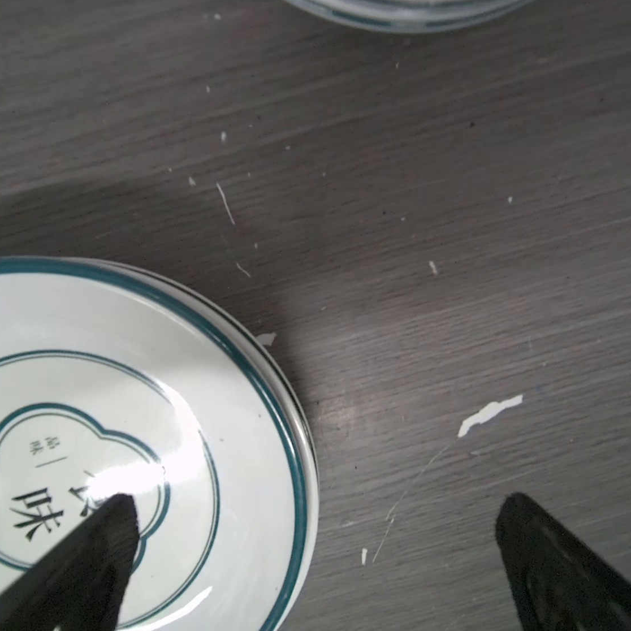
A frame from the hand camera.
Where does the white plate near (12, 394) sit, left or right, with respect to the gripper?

Left.

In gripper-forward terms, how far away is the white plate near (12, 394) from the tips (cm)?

About 3.9 cm.

